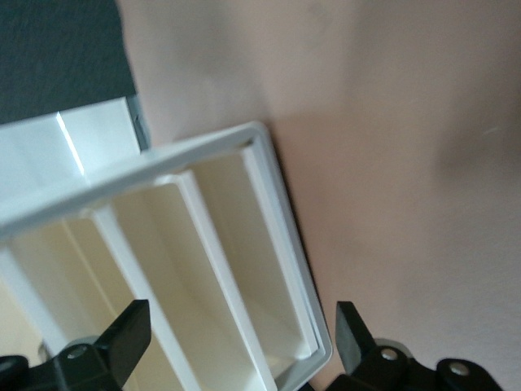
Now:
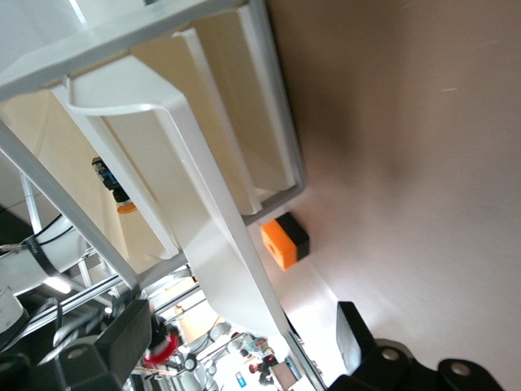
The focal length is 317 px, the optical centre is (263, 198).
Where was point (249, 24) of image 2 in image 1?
[255, 167]
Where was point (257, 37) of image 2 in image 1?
[265, 179]
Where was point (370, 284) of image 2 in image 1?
out of view
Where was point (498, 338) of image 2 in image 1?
out of view
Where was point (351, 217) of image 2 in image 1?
out of view
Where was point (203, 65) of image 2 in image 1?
[201, 214]
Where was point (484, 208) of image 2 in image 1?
out of view
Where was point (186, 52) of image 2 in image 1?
[180, 200]
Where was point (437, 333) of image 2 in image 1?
out of view
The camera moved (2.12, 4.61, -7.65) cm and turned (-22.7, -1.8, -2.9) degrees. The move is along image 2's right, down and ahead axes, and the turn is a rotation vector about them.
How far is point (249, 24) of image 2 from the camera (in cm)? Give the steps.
Same point in image 1: (255, 167)
Lens distortion: small
Without the rotation = (255, 167) rotated by (22.7, 1.8, 2.9) degrees = (270, 27)
Parallax in x = 270 − 249 = 21 px
Pixels from centre = 270 − 263 = 7 px
Depth = (focal length × move right − pixels from centre × move ahead) / parallax = (317 × 2.12 − 7 × (-7.65)) / 21 = (672.04 − (-53.55)) / 21 = 725.59 / 21 = 34.6 cm
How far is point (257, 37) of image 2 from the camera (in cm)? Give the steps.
Same point in image 1: (265, 179)
Lens distortion: small
Without the rotation = (265, 179) rotated by (22.7, 1.8, 2.9) degrees = (280, 43)
Parallax in x = 280 − 257 = 23 px
Pixels from centre = 280 − 263 = 17 px
Depth = (focal length × move right − pixels from centre × move ahead) / parallax = (317 × 2.12 − 17 × (-7.65)) / 23 = (672.04 − (-130.05)) / 23 = 802.09 / 23 = 34.9 cm
